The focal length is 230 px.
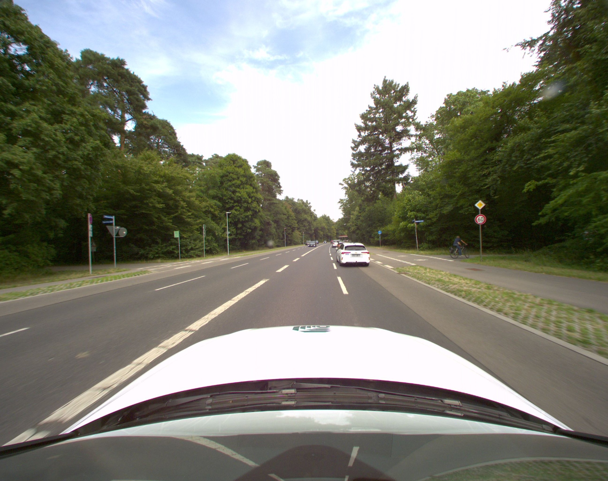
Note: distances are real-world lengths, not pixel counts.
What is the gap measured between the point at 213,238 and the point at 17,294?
77.8ft

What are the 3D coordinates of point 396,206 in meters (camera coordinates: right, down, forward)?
(14.16, -5.21, 36.60)

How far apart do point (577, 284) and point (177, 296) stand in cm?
1193

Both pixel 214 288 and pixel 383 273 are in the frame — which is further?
pixel 383 273

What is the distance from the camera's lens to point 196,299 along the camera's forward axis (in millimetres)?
6125

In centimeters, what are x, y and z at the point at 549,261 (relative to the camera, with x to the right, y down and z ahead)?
(1173, 109, 1109)

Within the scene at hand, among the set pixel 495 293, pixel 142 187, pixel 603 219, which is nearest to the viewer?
pixel 495 293

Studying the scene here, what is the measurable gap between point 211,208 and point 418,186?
27349mm

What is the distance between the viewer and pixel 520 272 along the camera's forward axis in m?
9.46

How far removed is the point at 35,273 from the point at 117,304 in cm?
1229

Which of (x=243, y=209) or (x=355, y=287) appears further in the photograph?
(x=243, y=209)

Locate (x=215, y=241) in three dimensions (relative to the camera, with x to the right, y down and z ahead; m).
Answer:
(-12.43, 0.25, 30.52)

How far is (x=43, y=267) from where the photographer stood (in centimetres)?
1368

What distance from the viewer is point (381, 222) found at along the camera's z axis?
156 ft

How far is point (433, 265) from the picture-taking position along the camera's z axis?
42.1ft

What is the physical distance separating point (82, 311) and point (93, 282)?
4.96 meters

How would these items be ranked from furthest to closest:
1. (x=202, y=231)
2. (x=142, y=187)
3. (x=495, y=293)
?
(x=202, y=231) → (x=142, y=187) → (x=495, y=293)

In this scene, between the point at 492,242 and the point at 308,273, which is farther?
the point at 492,242

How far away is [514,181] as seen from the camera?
20.0 m

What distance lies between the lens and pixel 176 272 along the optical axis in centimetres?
1172

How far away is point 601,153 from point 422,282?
9158mm

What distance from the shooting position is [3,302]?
6.04m

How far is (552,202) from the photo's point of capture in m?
9.17
